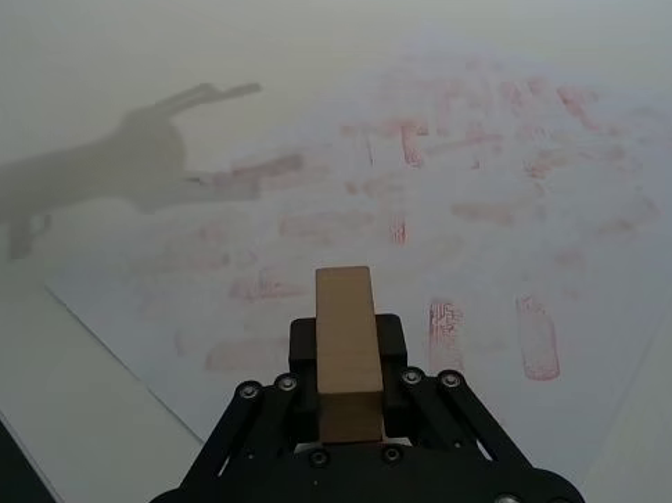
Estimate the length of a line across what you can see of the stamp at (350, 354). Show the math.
Actual size ≈ 1.7 cm
Opposite edges: (317, 356), (380, 353)
Size in the image = √((380 − 317)² + (356 − 353)²) = 63 px
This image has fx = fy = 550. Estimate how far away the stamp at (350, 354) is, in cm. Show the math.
Distance from the camera = focal length × actual size / size in the image = 550 × 1.7 / 63 = 14.8 cm
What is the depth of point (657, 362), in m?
0.191
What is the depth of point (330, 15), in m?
0.412
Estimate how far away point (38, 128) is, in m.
0.311
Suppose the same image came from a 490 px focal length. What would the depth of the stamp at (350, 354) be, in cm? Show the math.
Distance from the camera = focal length × actual size / size in the image = 490 × 1.7 / 63 = 13.2 cm
